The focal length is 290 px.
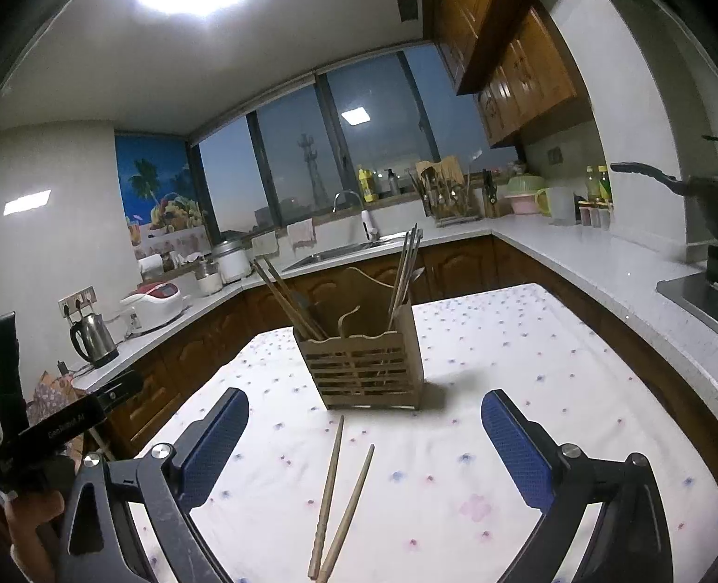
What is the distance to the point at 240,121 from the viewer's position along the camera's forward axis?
2048 millimetres

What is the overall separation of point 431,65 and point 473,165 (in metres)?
0.864

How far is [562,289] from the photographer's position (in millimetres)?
567

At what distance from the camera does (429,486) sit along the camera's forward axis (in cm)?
22.6

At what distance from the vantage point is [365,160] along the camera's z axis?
6.490 feet

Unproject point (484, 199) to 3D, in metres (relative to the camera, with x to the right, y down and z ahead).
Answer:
(0.767, -0.577, 1.583)

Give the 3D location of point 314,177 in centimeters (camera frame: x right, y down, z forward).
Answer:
(-34.6, -88.6, 209.1)

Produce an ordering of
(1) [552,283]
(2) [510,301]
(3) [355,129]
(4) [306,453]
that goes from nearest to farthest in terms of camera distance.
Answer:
(4) [306,453]
(2) [510,301]
(1) [552,283]
(3) [355,129]

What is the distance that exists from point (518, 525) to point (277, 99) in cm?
268.1

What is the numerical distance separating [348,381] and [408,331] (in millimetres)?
108

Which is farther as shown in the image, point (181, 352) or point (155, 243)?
point (155, 243)

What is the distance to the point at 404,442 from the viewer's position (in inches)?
11.70

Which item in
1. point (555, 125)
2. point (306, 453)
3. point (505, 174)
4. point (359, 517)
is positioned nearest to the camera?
point (359, 517)

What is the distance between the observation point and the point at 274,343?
2.325ft

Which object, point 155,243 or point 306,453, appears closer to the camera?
point 306,453

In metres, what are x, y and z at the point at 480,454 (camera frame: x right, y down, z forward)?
(0.126, 0.167, 0.243)

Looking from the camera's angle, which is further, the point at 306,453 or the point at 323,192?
the point at 323,192

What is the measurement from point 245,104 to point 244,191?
2.627 feet

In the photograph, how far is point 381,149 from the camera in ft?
6.328

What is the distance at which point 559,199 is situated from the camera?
2.977ft

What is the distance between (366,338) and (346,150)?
78.52 inches

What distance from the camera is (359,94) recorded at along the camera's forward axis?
183.1 centimetres

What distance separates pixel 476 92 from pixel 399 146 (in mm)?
710
